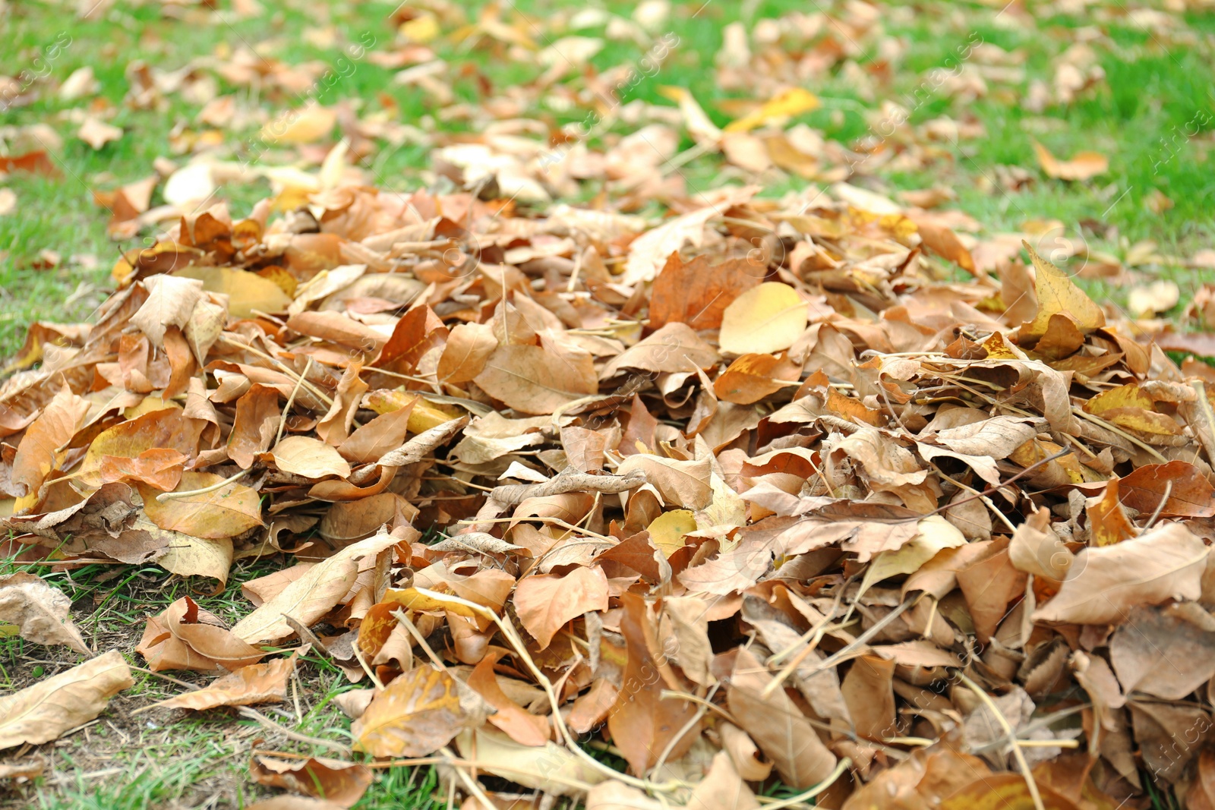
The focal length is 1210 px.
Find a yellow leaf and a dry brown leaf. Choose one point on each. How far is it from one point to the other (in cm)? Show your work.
Yellow leaf: pixel (241, 289), depth ≈ 93.4 cm
Dry brown leaf: pixel (645, 700), depth ≈ 63.4 cm
Gap in the image plane ≈ 38.8 cm
Depth gap = 93.4 - 63.4 = 30.0 cm
Total distance = √(gap in the image plane² + depth gap²) = √(38.8² + 30.0²) = 49.0 cm
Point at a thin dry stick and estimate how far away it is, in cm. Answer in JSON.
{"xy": [550, 694], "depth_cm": 65.3}
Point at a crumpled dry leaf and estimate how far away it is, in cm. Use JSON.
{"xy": [240, 688], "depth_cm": 67.5}
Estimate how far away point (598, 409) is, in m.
0.852
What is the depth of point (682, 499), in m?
0.752
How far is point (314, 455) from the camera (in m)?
0.783
